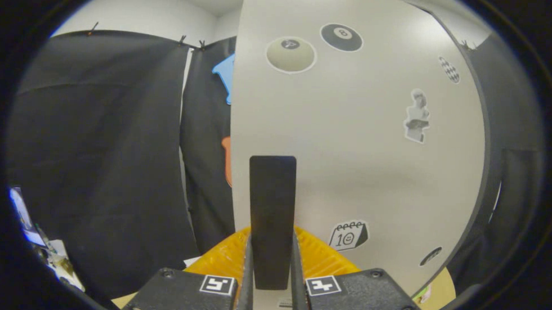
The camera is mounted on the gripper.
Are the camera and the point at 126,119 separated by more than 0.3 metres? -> Yes.
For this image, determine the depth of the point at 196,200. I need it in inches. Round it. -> 35 inches.
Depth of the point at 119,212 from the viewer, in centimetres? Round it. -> 61 centimetres.
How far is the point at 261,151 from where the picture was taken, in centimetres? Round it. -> 17 centimetres.
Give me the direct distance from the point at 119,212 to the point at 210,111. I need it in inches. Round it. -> 30 inches.
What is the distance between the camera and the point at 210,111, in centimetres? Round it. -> 89 centimetres.
